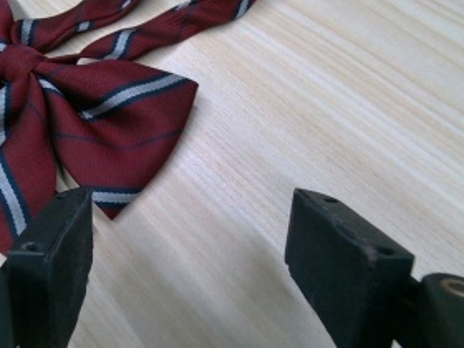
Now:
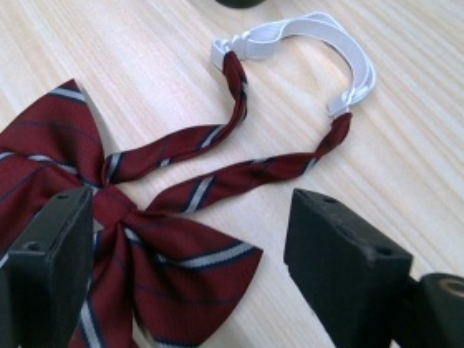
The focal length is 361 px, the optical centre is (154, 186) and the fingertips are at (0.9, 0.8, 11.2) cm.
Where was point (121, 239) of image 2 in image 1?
[35, 88]
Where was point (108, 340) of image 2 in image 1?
[24, 187]
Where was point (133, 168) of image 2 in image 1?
[49, 32]
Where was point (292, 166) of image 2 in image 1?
[223, 6]
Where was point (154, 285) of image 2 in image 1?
[78, 131]
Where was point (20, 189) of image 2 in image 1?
out of view
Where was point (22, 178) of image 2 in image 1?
out of view
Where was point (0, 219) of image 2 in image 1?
out of view
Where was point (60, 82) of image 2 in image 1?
out of view
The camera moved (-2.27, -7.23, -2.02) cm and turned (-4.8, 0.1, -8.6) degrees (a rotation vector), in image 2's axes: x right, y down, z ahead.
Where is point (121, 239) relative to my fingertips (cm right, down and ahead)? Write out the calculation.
Same point in image 1: (35, 88)
Lens distortion: small
Without the rotation = (35, 88) rotated by (4.8, -0.1, 8.6) degrees = (50, 37)
Parallax in y = 37 - 239 = -202 px
Pixels from centre = 37 - 186 = -149 px
Depth = (focal length * move down - pixels from centre * move ahead) / parallax = (361 * (-7.23) - (-149) * (-2.02)) / (-202) = (-2610.03 - 300.98) / (-202) = -2911.01 / (-202) = 14.4 cm
Right of the camera = (x - centre x) * depth / focal length = (121 - 154) * 14.4 / 361 = -1.3 cm
Down from the camera = (y - centre y) * depth / focal length = (239 - 186) * 14.4 / 361 = 2.1 cm
Offset = (right, down, depth) - fingertips = (-1.3, 2.1, 14.4) - (0.9, 0.8, 11.2) = (-2.2, 1.3, 3.2) cm
Between the fingers? no
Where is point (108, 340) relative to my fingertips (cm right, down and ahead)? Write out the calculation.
Same point in image 1: (24, 187)
Lens distortion: small
Without the rotation = (24, 187) rotated by (4.8, -0.1, 8.6) degrees = (26, 137)
Parallax in y = 137 - 340 = -203 px
Pixels from centre = 137 - 186 = -49 px
Depth = (focal length * move down - pixels from centre * move ahead) / parallax = (361 * (-7.23) - (-49) * (-2.02)) / (-203) = (-2610.03 - 98.98) / (-203) = -2709.01 / (-203) = 13.3 cm
Right of the camera = (x - centre x) * depth / focal length = (108 - 154) * 13.3 / 361 = -1.7 cm
Down from the camera = (y - centre y) * depth / focal length = (340 - 186) * 13.3 / 361 = 5.7 cm
Offset = (right, down, depth) - fingertips = (-1.7, 5.7, 13.3) - (0.9, 0.8, 11.2) = (-2.6, 4.9, 2.1) cm
Between the fingers? no
